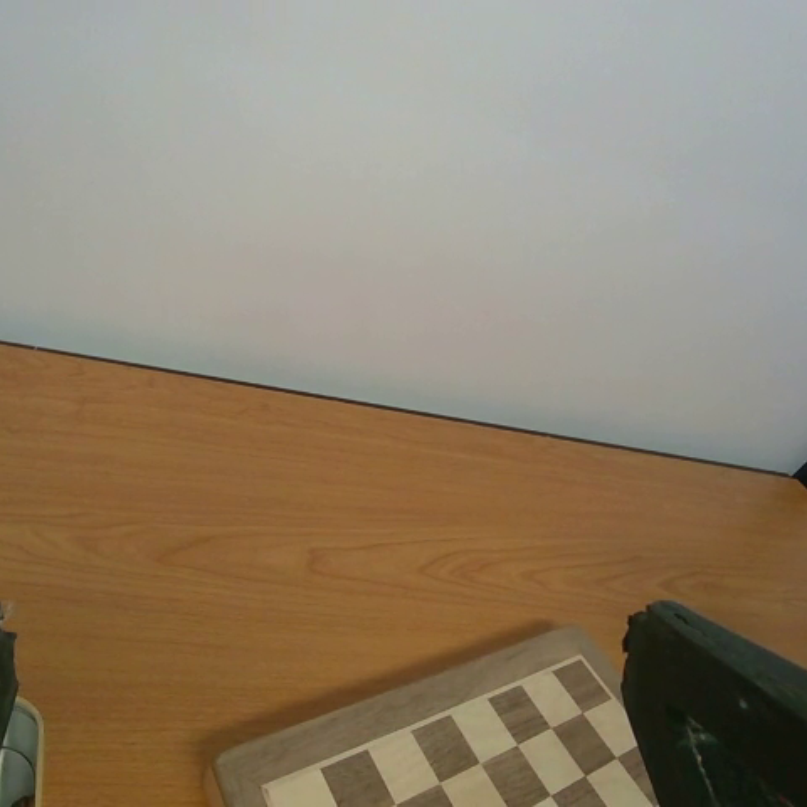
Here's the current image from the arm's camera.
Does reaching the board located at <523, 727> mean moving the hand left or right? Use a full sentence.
To line up with the board, the gripper must shift right.
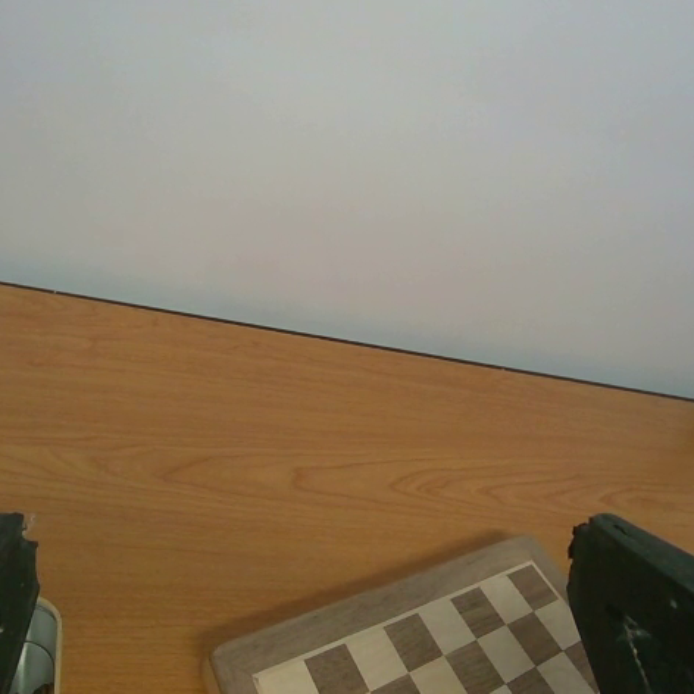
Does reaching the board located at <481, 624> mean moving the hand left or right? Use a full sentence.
To line up with the board, the gripper must shift right.
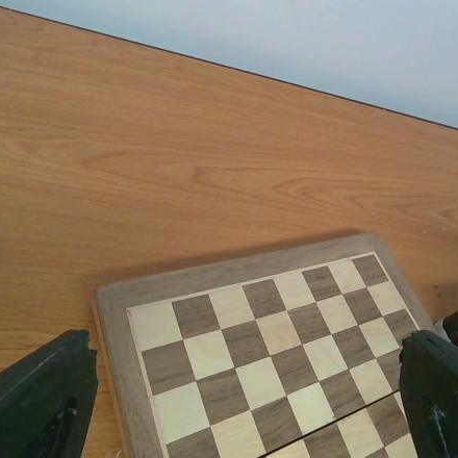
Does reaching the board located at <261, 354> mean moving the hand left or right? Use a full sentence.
To line up with the board located at <261, 354>, the gripper must shift right.
